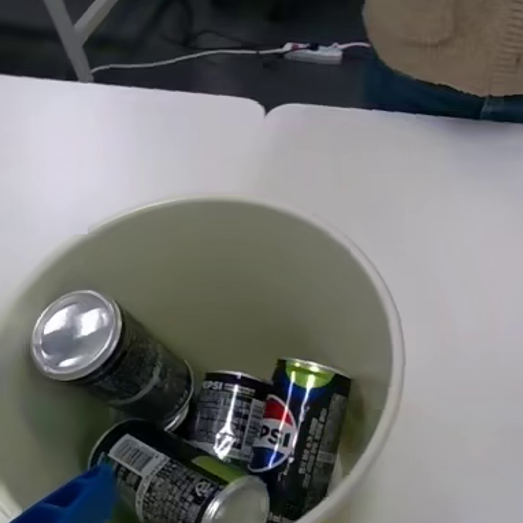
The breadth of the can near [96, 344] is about 0.046 m.
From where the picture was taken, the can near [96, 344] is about 0.283 m away.
